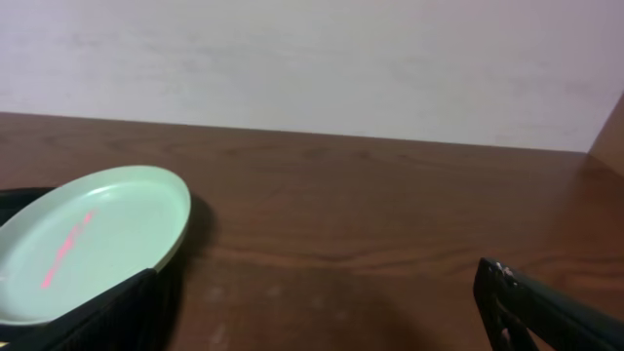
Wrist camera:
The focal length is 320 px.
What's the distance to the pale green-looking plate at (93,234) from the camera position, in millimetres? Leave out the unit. 320
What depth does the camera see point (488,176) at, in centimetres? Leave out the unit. 52.1
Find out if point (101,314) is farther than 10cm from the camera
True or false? false
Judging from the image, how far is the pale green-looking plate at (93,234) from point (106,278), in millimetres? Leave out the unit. 66
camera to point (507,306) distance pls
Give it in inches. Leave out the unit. 3.1
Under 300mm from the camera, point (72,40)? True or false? false
